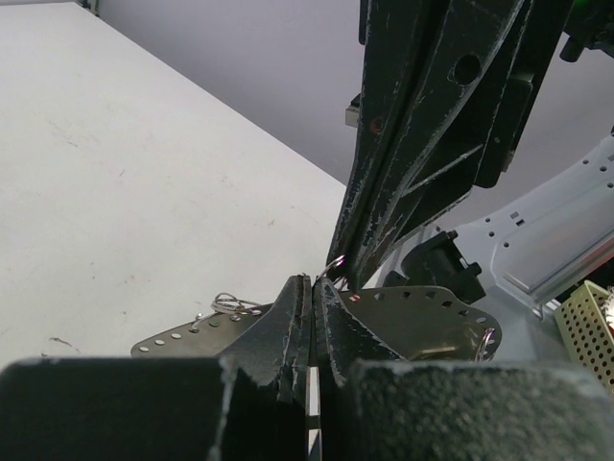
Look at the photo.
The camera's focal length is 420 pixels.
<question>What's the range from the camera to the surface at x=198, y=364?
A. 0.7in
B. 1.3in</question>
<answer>B</answer>
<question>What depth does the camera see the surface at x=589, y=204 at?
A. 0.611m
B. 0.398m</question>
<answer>B</answer>
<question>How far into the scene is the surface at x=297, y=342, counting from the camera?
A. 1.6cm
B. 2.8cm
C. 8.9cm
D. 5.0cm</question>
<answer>C</answer>
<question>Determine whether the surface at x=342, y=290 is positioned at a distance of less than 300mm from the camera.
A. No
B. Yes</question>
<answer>B</answer>
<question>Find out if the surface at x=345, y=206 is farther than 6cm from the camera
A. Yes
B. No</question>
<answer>A</answer>
